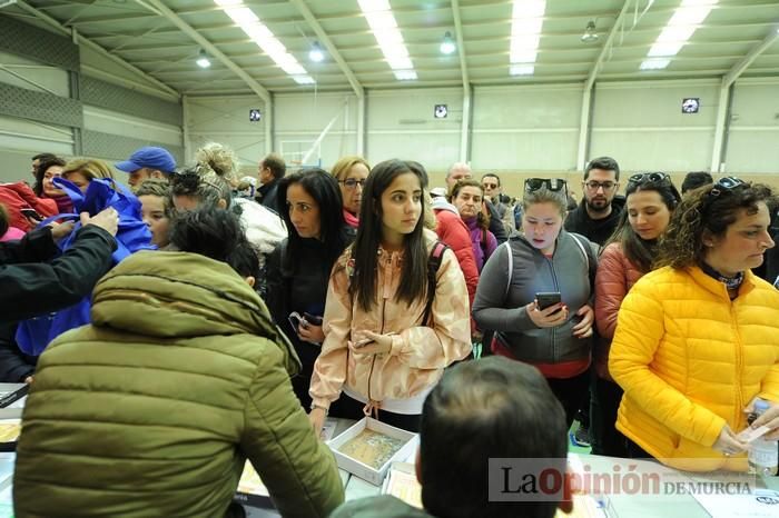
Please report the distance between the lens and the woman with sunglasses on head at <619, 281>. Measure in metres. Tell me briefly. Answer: About 1.63 metres from the camera.
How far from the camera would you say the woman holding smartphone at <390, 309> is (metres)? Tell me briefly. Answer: Estimated at 1.45 metres.
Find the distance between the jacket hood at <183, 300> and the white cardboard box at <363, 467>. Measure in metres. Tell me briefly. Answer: 0.63 metres or so.
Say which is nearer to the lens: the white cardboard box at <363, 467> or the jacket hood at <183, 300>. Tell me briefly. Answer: The jacket hood sits closer.
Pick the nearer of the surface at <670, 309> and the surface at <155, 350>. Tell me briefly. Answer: It looks like the surface at <155, 350> is nearer.
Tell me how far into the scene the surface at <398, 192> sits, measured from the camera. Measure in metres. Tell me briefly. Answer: The camera is 1.46 metres from the surface at <398, 192>.
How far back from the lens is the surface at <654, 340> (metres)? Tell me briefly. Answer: I'd estimate 1.30 metres.
